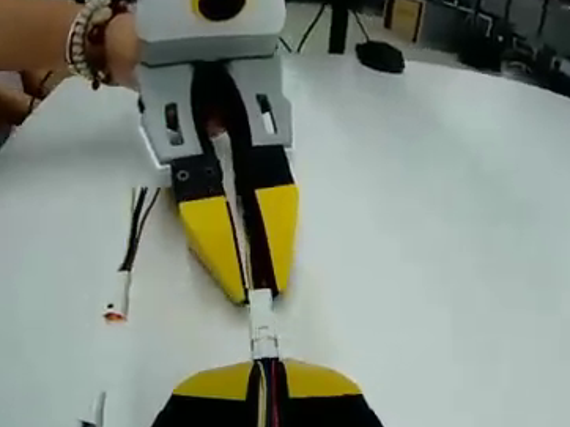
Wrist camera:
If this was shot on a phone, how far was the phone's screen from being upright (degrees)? 42°
